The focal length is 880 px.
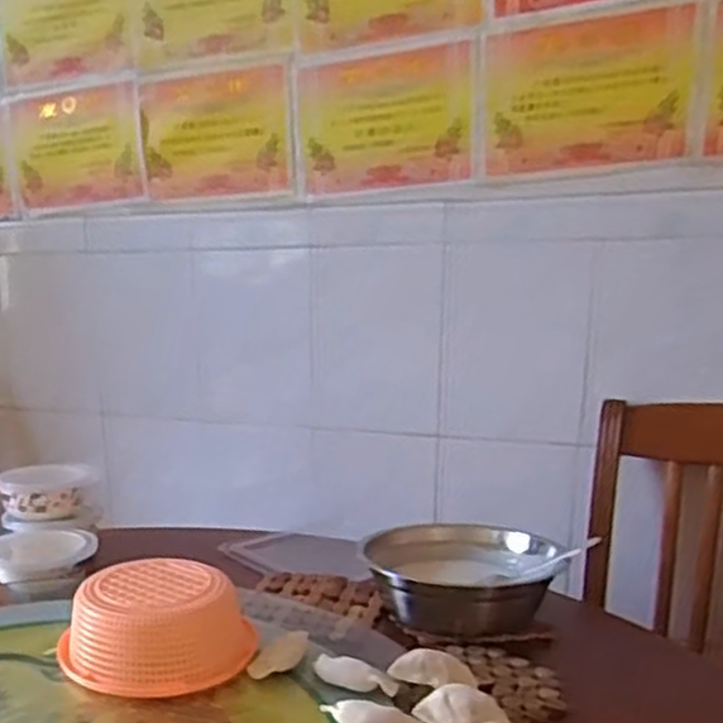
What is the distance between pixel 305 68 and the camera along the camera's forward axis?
1379 millimetres

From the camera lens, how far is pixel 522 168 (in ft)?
4.319

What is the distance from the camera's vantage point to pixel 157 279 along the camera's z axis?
1486mm

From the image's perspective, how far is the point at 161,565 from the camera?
2.470ft

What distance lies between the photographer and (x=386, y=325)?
140.8 cm

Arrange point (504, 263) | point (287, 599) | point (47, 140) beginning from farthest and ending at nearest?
point (47, 140)
point (504, 263)
point (287, 599)

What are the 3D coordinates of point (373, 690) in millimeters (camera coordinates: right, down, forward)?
(10, 260, 674)

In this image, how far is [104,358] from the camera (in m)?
1.529

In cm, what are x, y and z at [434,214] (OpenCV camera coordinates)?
(9.4, -19.9, 135.1)

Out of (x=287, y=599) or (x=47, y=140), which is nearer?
(x=287, y=599)

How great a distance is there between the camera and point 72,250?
151.7 cm

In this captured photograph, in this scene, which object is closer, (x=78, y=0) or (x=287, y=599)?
(x=287, y=599)

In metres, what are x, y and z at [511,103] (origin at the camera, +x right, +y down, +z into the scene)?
(0.187, -0.331, 1.306)

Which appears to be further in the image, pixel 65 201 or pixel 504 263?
pixel 65 201

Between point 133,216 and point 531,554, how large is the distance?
35.13 inches

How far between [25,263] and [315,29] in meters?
0.618

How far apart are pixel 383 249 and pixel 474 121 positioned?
8.15 inches

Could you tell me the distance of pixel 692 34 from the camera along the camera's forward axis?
4.055 ft

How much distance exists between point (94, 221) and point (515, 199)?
681 millimetres

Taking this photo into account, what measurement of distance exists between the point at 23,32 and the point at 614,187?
94.4cm

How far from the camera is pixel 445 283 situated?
53.54 inches

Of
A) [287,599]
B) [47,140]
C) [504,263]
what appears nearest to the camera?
[287,599]

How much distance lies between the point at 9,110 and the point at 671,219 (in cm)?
104.3
